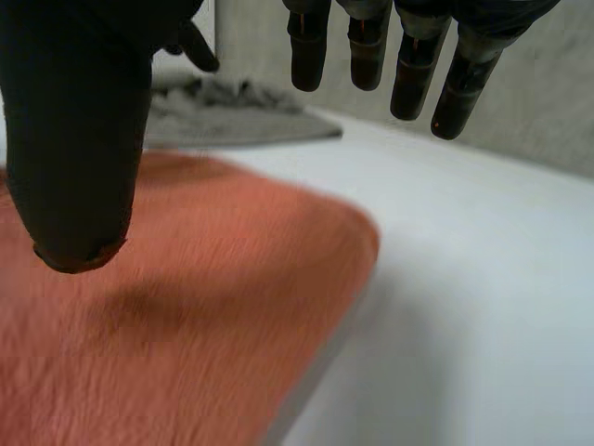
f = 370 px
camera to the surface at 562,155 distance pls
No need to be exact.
54 cm.

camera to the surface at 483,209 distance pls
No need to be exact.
37 cm.

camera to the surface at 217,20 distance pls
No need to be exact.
86 cm.

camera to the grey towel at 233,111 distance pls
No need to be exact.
56 cm.

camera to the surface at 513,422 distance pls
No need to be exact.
16 cm.

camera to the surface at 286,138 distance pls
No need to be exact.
49 cm.

